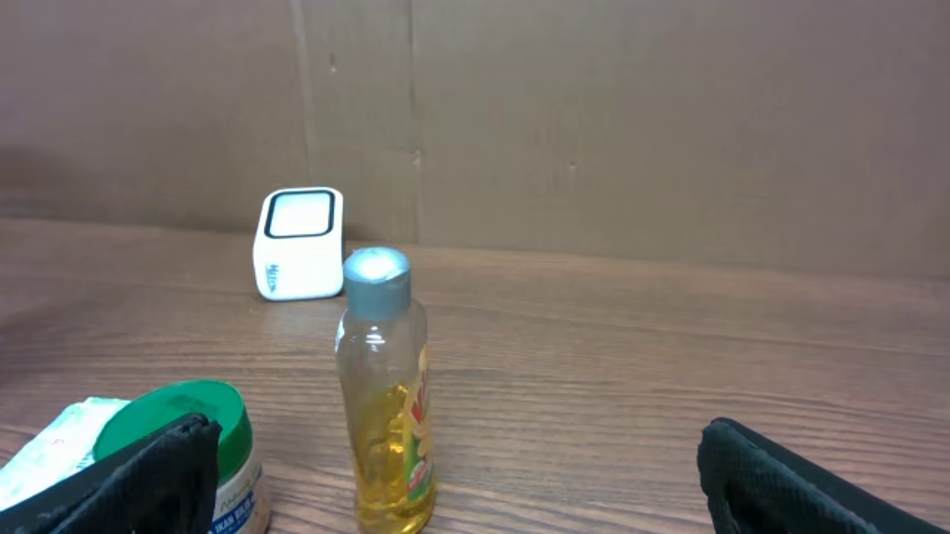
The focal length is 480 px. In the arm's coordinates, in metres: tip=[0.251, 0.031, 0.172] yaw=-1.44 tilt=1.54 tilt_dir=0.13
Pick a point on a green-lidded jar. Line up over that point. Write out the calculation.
Green-lidded jar: at (210, 398)
Spot straight below the gripper: below the image
Offset right in the image ≈ -0.138 m
Offset up in the image ≈ 0.125 m
Image right, in the arm's axes = (cos(yaw), sin(yaw)) = (cos(-1.44), sin(-1.44)) = (0.130, -0.991)
Image up, in the arm's axes = (-sin(yaw), cos(yaw)) = (0.991, 0.130)
Move = offset right × image right + offset up × image up = -0.138 × (0.130, -0.991) + 0.125 × (0.991, 0.130) = (0.106, 0.153) m
Goal = tip + move = (0.251, 0.031) + (0.106, 0.153) = (0.357, 0.184) m
Length of the move = √(0.106² + 0.153²) = 0.186 m
Lined up already (within 0.02 m)? 0.186 ≥ 0.02, so no
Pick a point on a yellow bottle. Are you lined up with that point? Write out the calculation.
Yellow bottle: at (380, 334)
Spot straight below the gripper: below the image
Offset right in the image ≈ -0.043 m
Offset up in the image ≈ 0.118 m
Image right, in the arm's axes = (cos(yaw), sin(yaw)) = (cos(-1.44), sin(-1.44)) = (0.130, -0.991)
Image up, in the arm's axes = (-sin(yaw), cos(yaw)) = (0.991, 0.130)
Move = offset right × image right + offset up × image up = -0.043 × (0.130, -0.991) + 0.118 × (0.991, 0.130) = (0.111, 0.058) m
Goal = tip + move = (0.251, 0.031) + (0.111, 0.058) = (0.362, 0.089) m
Length of the move = √(0.111² + 0.058²) = 0.125 m
Lined up (within 0.02 m)? 0.125 ≥ 0.02, so no
